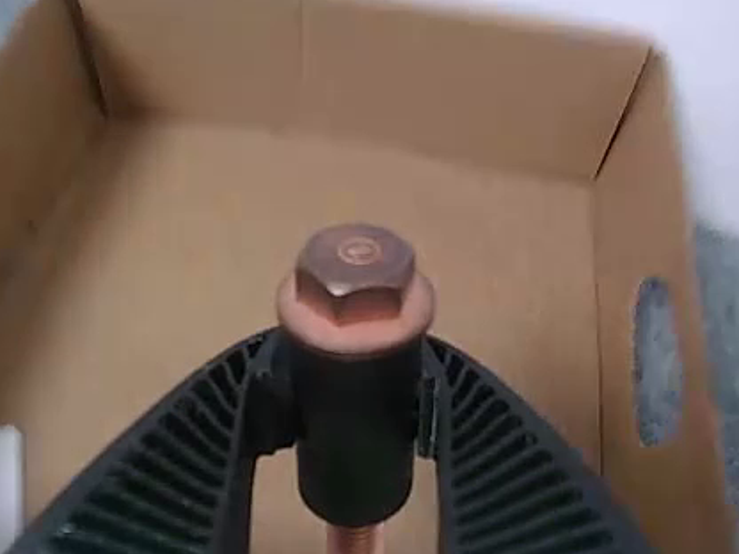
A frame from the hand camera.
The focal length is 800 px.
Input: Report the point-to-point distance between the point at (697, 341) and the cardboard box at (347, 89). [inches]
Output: 5.6 inches
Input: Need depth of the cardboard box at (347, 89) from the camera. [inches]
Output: 10.7 inches
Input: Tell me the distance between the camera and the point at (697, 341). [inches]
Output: 7.7 inches
